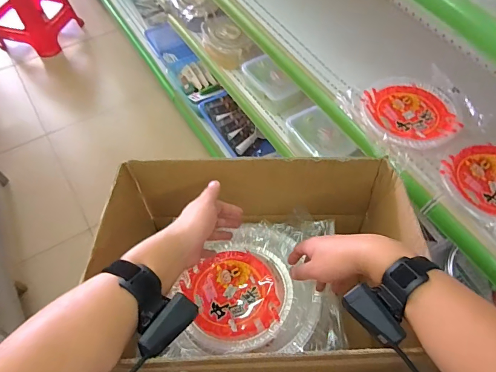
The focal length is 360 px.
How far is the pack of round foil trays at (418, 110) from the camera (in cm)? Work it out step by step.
Endpoints: (360, 98), (462, 127)
True size ≈ 20.3 cm
Size in the image = √((462 - 360)² + (127 - 98)²) = 106 px
Depth = focal length · true size / size in the image = 360 · 20.3 / 106 = 68.9 cm
